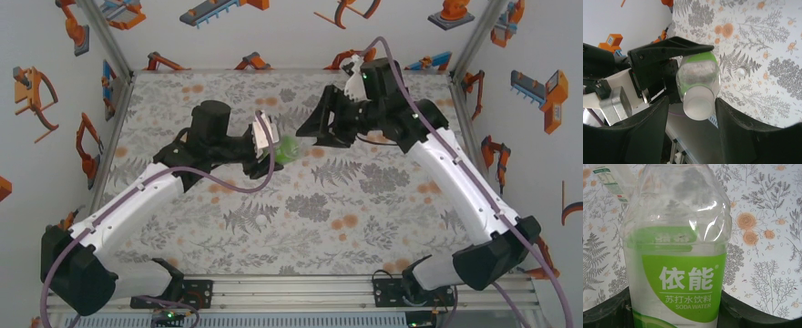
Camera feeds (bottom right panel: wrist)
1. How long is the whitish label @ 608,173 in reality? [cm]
10.8
